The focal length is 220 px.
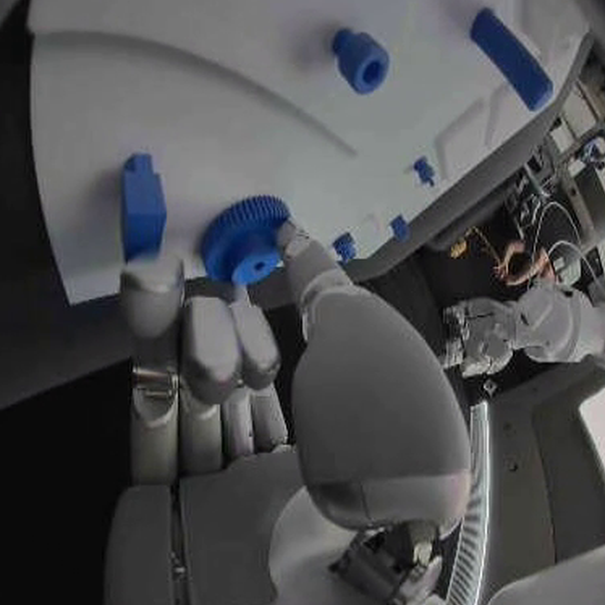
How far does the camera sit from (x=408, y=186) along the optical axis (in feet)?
0.653

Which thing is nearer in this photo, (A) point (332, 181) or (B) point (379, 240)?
(A) point (332, 181)

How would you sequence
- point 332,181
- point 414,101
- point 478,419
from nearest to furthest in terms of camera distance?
point 414,101 → point 332,181 → point 478,419

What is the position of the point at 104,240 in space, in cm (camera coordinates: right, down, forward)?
(-9.1, -2.5, 7.4)

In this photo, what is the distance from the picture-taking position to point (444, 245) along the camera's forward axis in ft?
4.246

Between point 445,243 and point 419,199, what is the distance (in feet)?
4.388

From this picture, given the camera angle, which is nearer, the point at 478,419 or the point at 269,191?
the point at 269,191

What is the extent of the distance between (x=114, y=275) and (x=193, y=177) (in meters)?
0.067

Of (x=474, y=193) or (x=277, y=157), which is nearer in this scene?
(x=277, y=157)

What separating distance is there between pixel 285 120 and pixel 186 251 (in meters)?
0.081

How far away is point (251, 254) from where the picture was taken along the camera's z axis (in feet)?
0.401

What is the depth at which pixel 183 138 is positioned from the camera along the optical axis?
65mm

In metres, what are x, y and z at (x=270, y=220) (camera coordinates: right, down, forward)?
(-0.018, -0.038, 0.123)

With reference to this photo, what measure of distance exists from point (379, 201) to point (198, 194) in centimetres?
16.8

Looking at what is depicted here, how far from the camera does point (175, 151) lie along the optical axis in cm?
6.7

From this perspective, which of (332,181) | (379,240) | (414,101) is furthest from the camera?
(379,240)

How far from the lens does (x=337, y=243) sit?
0.224m

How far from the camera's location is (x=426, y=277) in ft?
8.459

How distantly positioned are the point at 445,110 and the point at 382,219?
0.437ft

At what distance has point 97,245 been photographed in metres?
0.073

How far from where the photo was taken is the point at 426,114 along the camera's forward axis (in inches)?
4.38

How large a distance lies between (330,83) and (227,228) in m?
0.075

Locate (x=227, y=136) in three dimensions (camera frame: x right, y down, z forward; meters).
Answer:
(-0.029, -0.054, 0.075)
